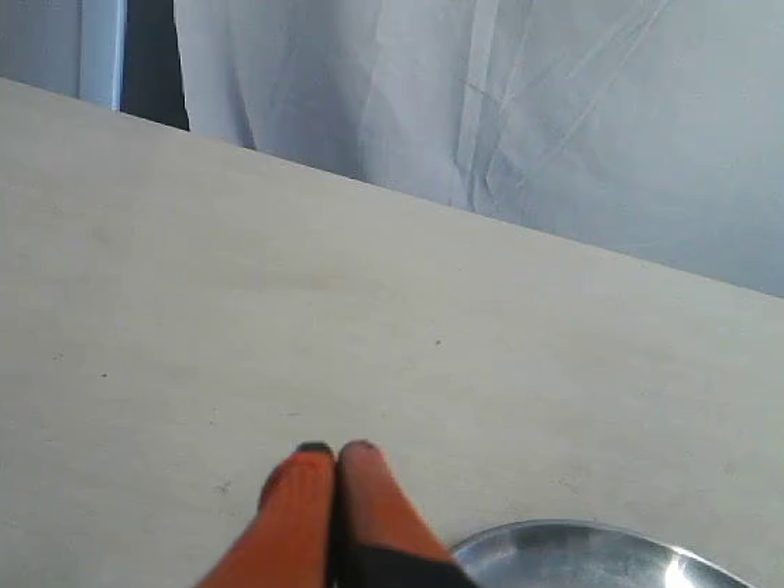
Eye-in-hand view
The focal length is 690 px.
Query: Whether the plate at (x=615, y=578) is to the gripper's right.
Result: Yes.
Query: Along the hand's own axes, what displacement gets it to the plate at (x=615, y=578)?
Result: Right by 12.9 centimetres, down by 15.9 centimetres, forward by 15.8 centimetres.
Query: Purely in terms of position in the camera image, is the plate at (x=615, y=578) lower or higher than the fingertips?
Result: Lower.
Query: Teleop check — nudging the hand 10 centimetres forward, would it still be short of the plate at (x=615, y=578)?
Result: Yes.
